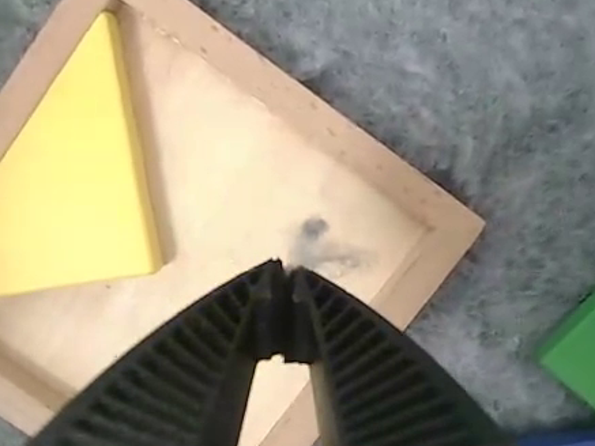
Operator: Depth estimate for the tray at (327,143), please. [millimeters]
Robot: 169
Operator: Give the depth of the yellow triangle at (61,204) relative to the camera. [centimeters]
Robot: 17.2
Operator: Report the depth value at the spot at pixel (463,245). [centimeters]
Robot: 16.4
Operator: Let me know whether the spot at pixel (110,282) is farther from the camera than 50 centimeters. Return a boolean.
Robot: False
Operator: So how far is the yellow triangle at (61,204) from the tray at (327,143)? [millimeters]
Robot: 75
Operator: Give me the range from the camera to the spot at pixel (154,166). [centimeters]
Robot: 17.6
